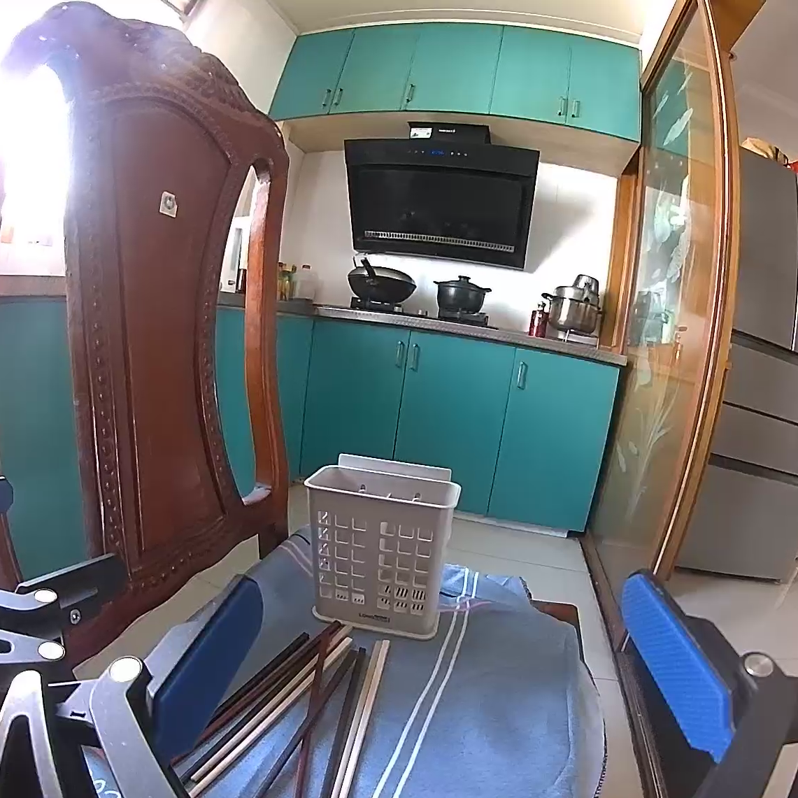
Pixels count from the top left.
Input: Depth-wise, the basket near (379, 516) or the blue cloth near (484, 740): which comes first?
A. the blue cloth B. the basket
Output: A
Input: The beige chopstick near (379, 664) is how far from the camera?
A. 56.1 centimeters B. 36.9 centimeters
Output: B
